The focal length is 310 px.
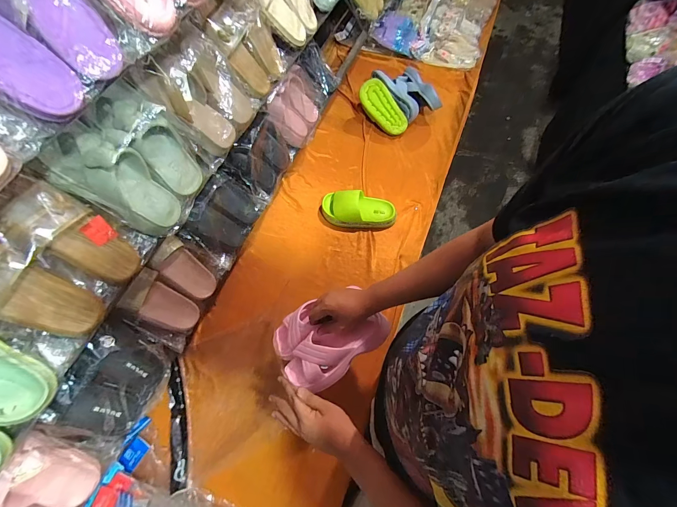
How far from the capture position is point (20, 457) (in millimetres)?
515

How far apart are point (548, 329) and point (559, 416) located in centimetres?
5.1

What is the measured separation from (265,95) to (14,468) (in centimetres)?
85.4

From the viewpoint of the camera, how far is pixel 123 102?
51.0 centimetres

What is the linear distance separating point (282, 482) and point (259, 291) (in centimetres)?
45.6

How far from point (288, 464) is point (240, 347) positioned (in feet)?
0.97

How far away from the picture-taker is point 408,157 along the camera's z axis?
1105 millimetres

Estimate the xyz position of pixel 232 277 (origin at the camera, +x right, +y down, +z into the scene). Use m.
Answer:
(-0.321, 0.071, 0.936)

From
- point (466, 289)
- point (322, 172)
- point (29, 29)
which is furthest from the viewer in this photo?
point (322, 172)

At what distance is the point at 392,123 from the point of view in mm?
1141

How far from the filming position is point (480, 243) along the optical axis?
1.694 ft

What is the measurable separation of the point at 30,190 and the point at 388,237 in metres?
0.79

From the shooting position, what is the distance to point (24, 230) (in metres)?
0.43

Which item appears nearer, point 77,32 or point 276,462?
point 77,32

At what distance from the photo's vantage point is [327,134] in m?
1.16

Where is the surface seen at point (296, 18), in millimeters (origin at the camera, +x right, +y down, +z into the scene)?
(-109, -614, 810)

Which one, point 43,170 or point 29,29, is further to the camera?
point 43,170

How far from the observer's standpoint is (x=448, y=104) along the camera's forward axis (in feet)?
3.87

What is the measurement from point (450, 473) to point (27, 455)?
0.69 m

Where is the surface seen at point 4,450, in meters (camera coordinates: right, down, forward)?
(-0.460, 0.272, 0.428)

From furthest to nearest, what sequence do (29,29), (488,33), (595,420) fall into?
(488,33), (29,29), (595,420)

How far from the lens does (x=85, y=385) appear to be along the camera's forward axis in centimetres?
56.2

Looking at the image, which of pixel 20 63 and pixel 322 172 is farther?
pixel 322 172
